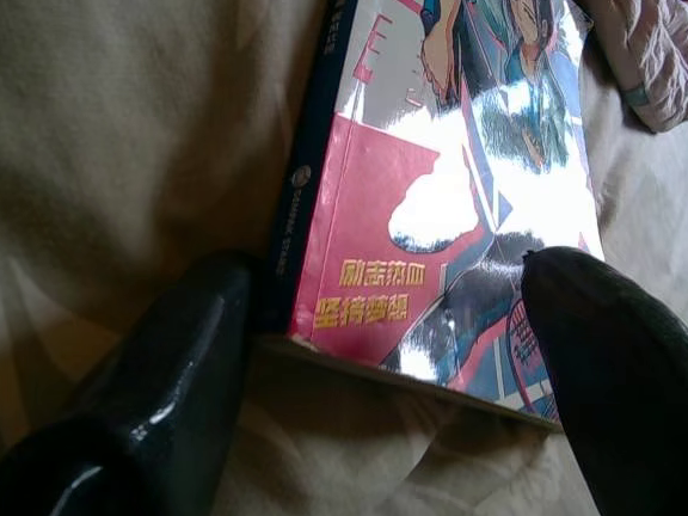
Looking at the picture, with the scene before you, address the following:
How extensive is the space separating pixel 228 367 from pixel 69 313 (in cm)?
3.0

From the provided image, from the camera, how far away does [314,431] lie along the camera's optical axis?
103mm

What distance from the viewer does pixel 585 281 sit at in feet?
0.259

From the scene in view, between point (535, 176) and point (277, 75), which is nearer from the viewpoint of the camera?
point (277, 75)

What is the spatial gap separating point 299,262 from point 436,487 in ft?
0.290

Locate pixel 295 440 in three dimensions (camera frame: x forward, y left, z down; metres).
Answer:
(0.100, 0.010, 0.037)

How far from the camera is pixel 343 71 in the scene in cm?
10.4

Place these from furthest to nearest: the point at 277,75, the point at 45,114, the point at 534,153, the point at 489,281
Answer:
the point at 534,153
the point at 489,281
the point at 277,75
the point at 45,114

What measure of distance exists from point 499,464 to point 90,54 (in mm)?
159

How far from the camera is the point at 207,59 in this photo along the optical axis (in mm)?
95

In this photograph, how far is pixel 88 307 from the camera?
84 millimetres

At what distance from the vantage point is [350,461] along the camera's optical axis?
0.109m

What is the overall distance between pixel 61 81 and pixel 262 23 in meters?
0.042

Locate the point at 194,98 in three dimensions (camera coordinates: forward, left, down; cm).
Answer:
(9.4, 2.9, -3.1)

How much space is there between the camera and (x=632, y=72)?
0.293m

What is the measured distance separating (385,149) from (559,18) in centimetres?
16.2

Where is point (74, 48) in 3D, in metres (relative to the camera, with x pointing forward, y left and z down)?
(0.079, 0.045, -0.035)

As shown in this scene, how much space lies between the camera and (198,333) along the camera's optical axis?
0.067 meters

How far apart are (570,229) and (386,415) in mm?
104

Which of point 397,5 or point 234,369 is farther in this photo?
point 397,5

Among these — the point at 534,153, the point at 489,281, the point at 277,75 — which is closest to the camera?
the point at 277,75

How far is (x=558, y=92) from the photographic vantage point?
0.196m

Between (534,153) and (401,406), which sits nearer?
(401,406)
